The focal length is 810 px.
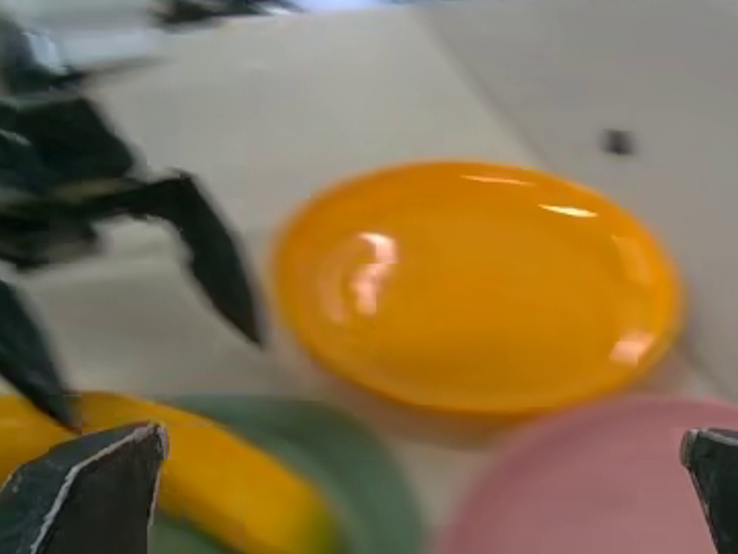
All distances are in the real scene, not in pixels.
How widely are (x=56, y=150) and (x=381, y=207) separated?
0.21 m

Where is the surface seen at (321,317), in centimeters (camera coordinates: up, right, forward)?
(-2.0, -2.2, 37.9)

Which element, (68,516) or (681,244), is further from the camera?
(681,244)

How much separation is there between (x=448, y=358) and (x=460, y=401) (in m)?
0.03

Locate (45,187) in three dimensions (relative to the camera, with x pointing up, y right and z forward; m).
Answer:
(0.030, -0.108, 0.274)

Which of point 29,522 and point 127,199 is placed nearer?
point 29,522

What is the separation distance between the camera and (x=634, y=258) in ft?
1.34

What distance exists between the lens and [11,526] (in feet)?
0.22

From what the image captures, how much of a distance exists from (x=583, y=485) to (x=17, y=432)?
21.1 centimetres

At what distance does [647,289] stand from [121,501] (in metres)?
0.35

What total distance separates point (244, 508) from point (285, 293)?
12.9 centimetres

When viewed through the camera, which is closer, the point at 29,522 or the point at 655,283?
the point at 29,522

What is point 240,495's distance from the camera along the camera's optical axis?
276 mm

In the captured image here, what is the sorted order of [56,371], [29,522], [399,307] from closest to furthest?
[29,522]
[56,371]
[399,307]

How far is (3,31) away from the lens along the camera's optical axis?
0.28 meters

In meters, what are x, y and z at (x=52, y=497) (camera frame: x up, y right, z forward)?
(-0.020, -0.029, 0.071)

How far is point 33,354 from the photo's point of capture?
26.3 centimetres

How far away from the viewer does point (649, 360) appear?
0.35 metres

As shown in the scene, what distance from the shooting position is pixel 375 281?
40.6cm

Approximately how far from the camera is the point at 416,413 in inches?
13.38

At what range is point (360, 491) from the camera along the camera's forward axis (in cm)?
30.4

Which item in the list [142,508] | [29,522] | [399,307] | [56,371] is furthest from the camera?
[399,307]

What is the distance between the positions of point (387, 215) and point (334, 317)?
0.09 metres
